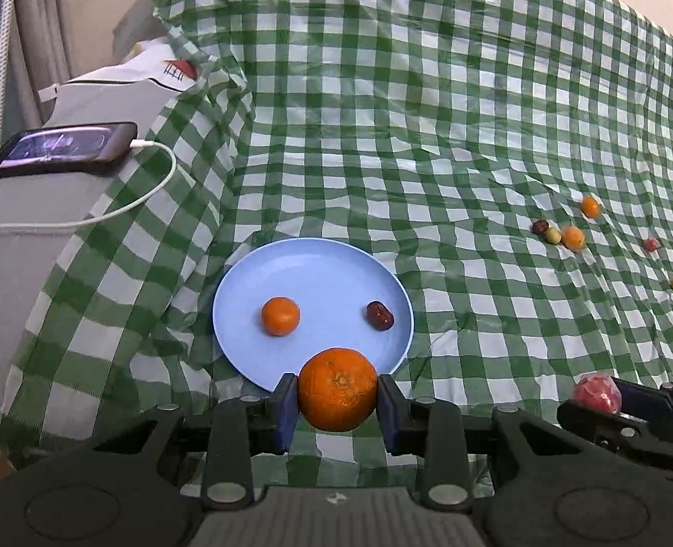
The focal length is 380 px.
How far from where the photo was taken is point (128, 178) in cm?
31.5

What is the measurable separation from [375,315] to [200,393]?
0.622 feet

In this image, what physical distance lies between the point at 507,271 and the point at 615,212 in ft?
1.31

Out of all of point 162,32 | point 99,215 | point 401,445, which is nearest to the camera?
point 401,445

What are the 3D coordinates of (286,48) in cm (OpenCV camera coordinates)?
(-8.7, -39.4, 57.3)

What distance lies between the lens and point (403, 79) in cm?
61.7

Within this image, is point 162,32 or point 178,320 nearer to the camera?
point 178,320

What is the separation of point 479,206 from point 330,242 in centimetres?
27.3

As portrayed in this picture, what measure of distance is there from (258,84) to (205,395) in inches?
21.07

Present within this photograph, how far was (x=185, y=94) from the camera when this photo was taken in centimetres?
42.0

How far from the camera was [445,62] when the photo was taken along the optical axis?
60.9 centimetres

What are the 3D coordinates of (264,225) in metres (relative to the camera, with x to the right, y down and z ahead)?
(-0.091, -0.061, 0.476)

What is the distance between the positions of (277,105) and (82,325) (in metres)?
0.53

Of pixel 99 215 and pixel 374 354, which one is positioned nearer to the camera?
pixel 99 215

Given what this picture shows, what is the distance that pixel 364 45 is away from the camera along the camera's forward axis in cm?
58.8

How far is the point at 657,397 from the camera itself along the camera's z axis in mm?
143

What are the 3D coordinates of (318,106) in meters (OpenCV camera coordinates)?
(-0.032, -0.298, 0.628)

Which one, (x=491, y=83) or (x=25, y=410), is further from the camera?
(x=491, y=83)

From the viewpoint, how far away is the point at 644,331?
0.42m

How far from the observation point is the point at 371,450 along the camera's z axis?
298 millimetres

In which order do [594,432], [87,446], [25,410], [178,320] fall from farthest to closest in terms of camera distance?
[178,320]
[25,410]
[594,432]
[87,446]

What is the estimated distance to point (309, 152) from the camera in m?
0.61

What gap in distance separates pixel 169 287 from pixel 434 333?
0.27m
